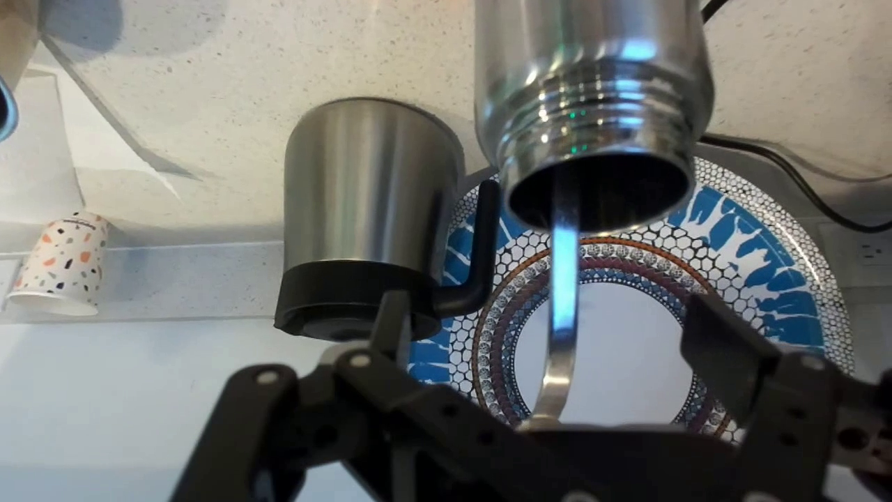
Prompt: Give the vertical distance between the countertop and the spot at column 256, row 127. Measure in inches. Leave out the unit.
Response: 0.0

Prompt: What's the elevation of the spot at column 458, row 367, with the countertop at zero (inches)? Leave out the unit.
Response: 7.3

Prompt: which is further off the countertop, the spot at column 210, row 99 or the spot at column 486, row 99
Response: spot at column 486, row 99

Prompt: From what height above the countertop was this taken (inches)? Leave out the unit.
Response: 10.9

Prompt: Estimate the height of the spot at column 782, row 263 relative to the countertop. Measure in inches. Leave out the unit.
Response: 4.2

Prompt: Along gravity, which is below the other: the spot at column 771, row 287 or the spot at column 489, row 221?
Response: spot at column 489, row 221

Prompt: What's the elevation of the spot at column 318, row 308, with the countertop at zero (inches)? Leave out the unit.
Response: 6.7

